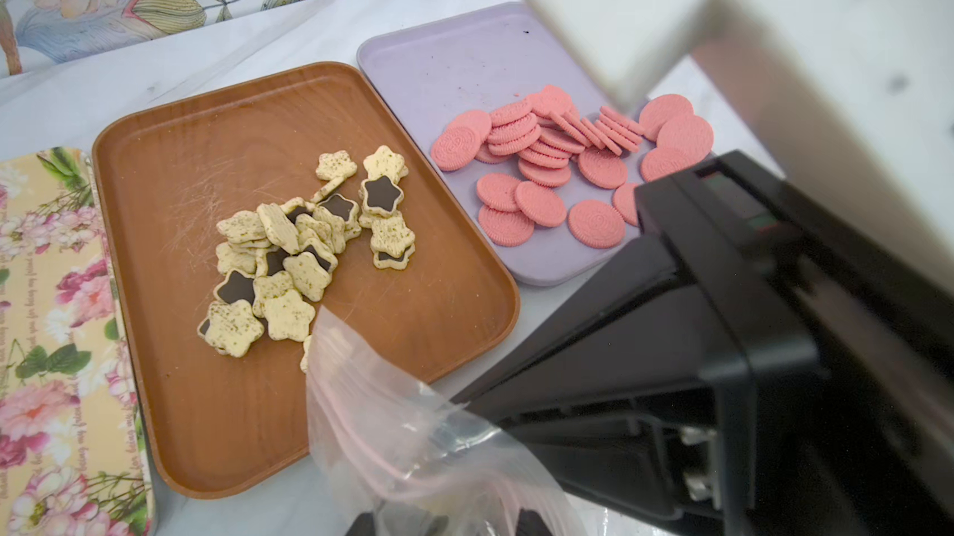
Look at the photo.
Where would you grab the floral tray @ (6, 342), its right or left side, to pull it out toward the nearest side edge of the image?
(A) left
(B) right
A
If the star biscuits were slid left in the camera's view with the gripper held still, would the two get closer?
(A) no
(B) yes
A
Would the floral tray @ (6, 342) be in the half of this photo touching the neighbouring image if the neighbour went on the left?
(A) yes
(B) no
A
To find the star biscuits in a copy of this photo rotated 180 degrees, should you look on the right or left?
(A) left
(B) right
B
